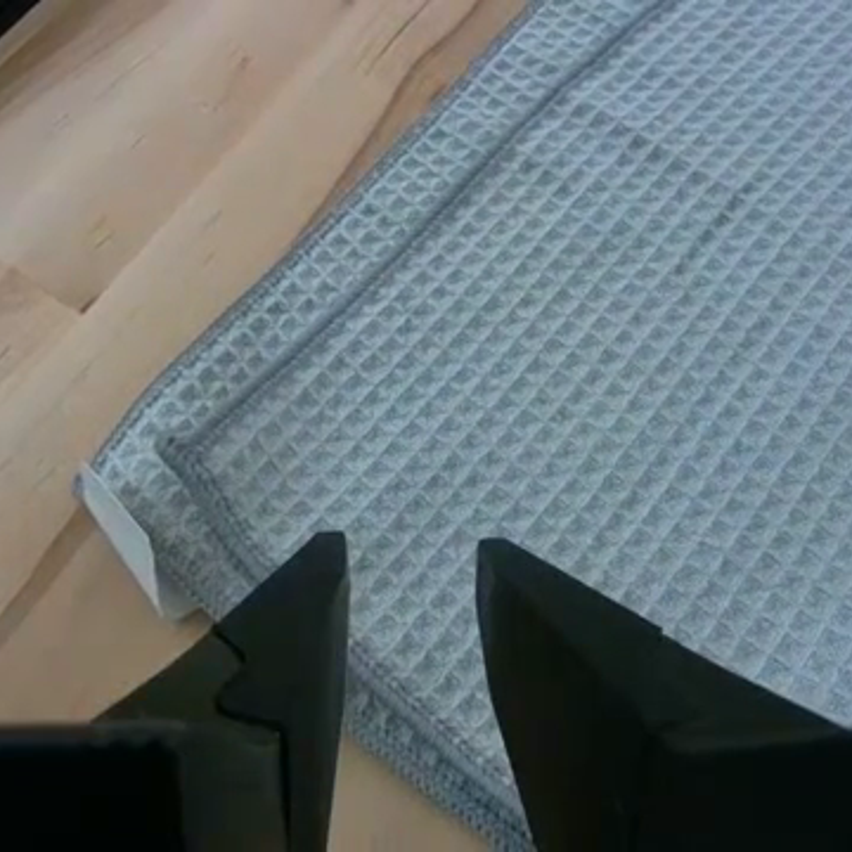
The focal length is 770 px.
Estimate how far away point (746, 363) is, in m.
0.21
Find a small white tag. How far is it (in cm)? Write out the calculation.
Position in the image: (121, 526)
Endpoints: (80, 468), (182, 617)
Size in the image = √((182 − 80)² + (617 − 468)²) = 181 px
Physical size ≈ 4.8 cm
Distance from the camera = focal length × physical size ÷ size in the image = 770 × 4.8 ÷ 181 = 20.4 cm
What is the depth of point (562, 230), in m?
0.22
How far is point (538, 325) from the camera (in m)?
0.21
